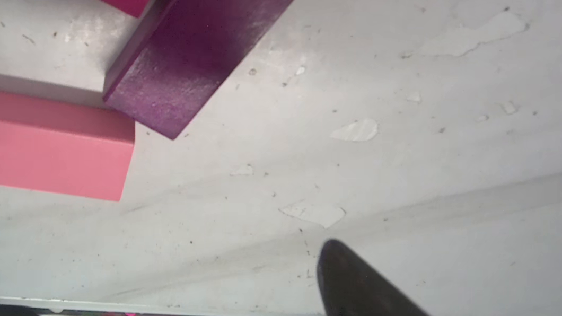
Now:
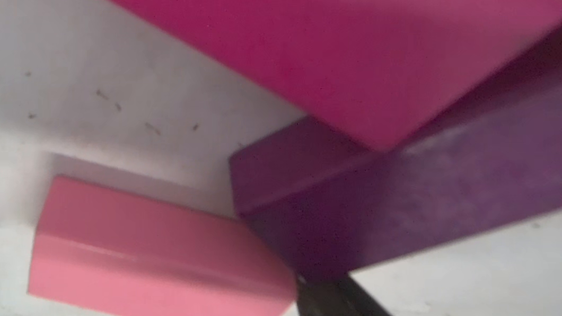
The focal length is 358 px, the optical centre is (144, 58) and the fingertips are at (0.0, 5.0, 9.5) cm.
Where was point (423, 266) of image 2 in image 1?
[233, 132]
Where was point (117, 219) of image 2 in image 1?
[12, 107]
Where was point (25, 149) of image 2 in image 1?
out of view
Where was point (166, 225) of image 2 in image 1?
[49, 110]
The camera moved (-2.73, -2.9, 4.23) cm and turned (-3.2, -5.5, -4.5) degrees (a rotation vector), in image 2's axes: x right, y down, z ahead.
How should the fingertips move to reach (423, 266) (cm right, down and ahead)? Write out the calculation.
In image 1: (233, 132)
Lens distortion: small
Corrected for the turn = (233, 132) rotated by (3.2, 5.5, 4.5) degrees = (264, 121)
Shift in x = 264 - 423 = -159 px
Pixels from centre = 264 - 144 = 120 px
Depth = (focal length * move right - pixels from centre * move ahead) / shift = (358 * (-2.73) - 120 * 4.23) / (-159) = (-977.34 - 507.6) / (-159) = -1484.94 / (-159) = 9.3 cm
Right of the camera: about 7.3 cm
Down from the camera: about 5.1 cm
Offset = (right, down, depth) - fingertips = (7.3, 5.1, 9.3) - (0.0, 5.0, 9.5) = (7.3, 0.1, -0.2) cm
Would the fingertips close on that exact spot? no
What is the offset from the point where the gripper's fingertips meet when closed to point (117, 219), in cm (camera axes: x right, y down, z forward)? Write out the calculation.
In image 1: (12, 107)
Lens distortion: small
Corrected for the turn = (12, 107) rotated by (3.2, 5.5, 4.5) degrees = (48, 77)
Shift in y = 77 - 219 = -142 px
Pixels from centre = 77 - 58 = 19 px
Depth = (focal length * move down - pixels from centre * move ahead) / shift = (358 * (-2.9) - 19 * 4.23) / (-142) = (-1038.2 - 80.37) / (-142) = -1118.57 / (-142) = 7.9 cm
Right of the camera: about -0.6 cm
Down from the camera: about 3.3 cm
Offset = (right, down, depth) - fingertips = (-0.6, 3.3, 7.9) - (0.0, 5.0, 9.5) = (-0.6, -1.7, -1.6) cm
Would the fingertips close on that exact spot? no
